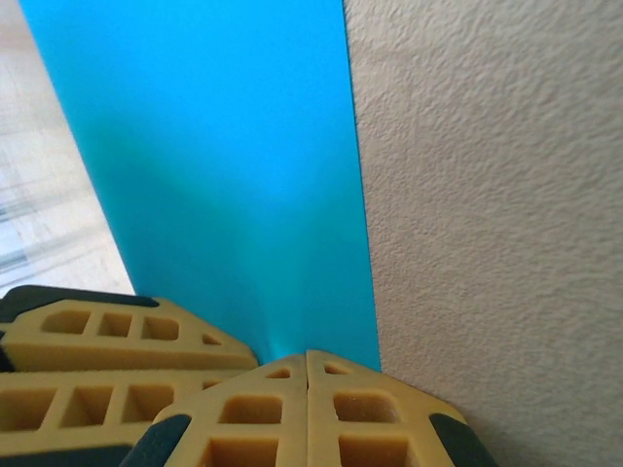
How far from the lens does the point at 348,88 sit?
56 mm

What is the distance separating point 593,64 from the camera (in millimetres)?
36

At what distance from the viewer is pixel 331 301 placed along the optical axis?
0.254 ft

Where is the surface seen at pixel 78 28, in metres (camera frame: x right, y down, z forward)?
(-0.053, -0.046, 0.086)

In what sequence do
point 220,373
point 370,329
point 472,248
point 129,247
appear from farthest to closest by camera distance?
point 129,247
point 220,373
point 370,329
point 472,248

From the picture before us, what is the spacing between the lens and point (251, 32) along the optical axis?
0.06m

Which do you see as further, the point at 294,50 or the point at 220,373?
the point at 220,373

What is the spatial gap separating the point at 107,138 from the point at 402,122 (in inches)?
3.25

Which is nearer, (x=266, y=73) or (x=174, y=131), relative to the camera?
(x=266, y=73)

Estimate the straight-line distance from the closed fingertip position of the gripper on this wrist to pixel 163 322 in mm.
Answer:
48

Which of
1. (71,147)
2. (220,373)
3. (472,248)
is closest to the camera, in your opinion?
(472,248)

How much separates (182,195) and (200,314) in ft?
0.13

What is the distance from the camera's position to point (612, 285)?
0.04 metres

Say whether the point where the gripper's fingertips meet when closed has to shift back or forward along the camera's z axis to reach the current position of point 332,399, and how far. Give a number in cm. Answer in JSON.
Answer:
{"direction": "back", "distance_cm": 2.5}

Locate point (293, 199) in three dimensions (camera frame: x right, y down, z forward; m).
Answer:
(-0.003, -0.006, 0.073)

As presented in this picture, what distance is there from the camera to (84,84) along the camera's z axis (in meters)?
0.10

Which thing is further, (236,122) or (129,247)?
(129,247)

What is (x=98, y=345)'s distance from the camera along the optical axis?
0.09 metres

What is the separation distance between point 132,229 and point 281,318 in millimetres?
57

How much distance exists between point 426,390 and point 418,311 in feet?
0.06

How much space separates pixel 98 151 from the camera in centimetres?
10.6

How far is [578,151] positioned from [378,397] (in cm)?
5.3

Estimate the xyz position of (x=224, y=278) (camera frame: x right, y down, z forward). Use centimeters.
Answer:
(-2.2, 1.3, 10.1)

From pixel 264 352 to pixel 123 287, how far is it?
12.8 cm

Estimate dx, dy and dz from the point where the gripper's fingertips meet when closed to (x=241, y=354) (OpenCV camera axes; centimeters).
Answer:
(-1.9, 0.0, 1.2)

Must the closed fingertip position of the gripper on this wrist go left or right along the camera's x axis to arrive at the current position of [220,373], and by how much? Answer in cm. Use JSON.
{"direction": "left", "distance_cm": 2.3}

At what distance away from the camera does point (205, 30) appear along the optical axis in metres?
0.07
